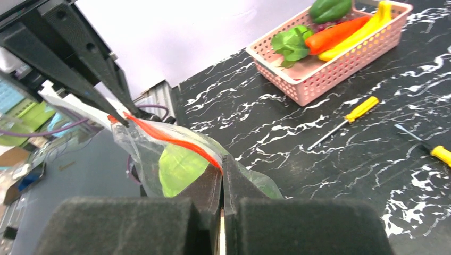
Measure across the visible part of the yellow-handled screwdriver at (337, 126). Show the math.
True size: about 16.4 cm
Edges: (307, 150), (376, 98)
Apparent size = sqrt((376 - 307)^2 + (150 - 98)^2) = 86 px
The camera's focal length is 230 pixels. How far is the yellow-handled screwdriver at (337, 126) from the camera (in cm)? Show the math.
Distance = focal length * true size / apparent size = 230 * 16.4 / 86 = 43.9 cm
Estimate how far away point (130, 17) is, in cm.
62.6
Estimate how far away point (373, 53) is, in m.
0.495
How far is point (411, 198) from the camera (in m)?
0.335
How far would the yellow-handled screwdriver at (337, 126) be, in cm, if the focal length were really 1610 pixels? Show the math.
Distance = focal length * true size / apparent size = 1610 * 16.4 / 86 = 307.0 cm
